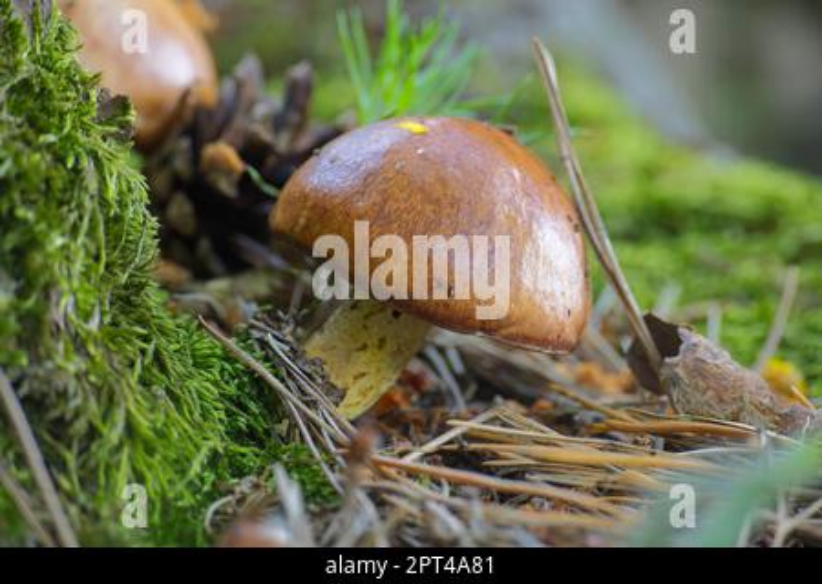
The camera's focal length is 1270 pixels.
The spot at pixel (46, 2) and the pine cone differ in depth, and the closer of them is the spot at pixel (46, 2).
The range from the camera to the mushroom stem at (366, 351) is twenty-two centimetres.
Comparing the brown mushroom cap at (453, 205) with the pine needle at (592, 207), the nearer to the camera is the brown mushroom cap.
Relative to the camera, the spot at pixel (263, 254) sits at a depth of twenty-seven centimetres.
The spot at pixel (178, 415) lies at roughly eighteen centimetres from the camera.
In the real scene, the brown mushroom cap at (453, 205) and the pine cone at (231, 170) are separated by eight centimetres, point to point.
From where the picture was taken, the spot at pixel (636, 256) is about thirty-three centimetres away.
